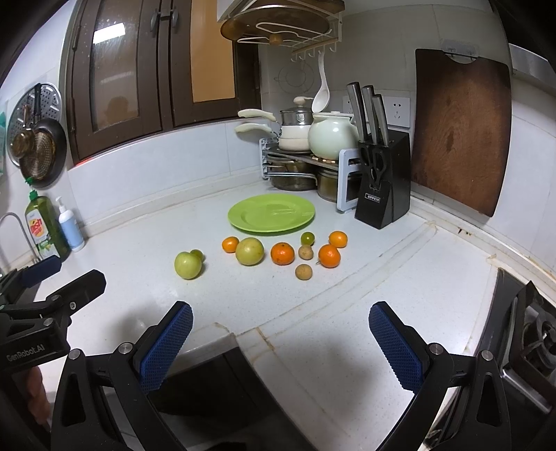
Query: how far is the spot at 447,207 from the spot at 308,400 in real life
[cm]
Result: 57.2 cm.
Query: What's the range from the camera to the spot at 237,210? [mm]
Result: 559 mm.
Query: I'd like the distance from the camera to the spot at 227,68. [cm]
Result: 61.9 cm.
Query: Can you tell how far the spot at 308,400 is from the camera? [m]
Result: 0.184 m.
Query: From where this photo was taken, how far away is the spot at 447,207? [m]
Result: 0.457 m.
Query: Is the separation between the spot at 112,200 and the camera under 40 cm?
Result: No.
